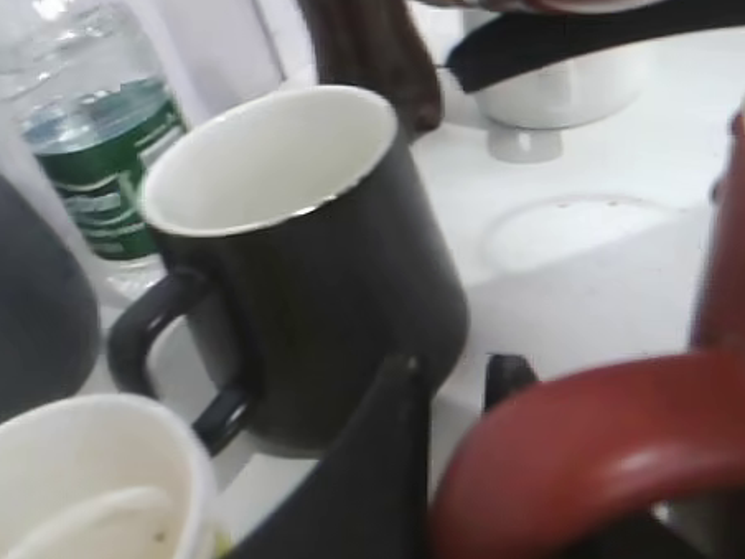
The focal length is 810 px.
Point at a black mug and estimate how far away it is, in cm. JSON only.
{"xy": [256, 279], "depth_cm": 18.7}
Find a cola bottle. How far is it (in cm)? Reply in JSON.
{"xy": [368, 45], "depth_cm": 29.4}
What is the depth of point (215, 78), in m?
0.368
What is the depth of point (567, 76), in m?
0.293
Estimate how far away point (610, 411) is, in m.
0.069
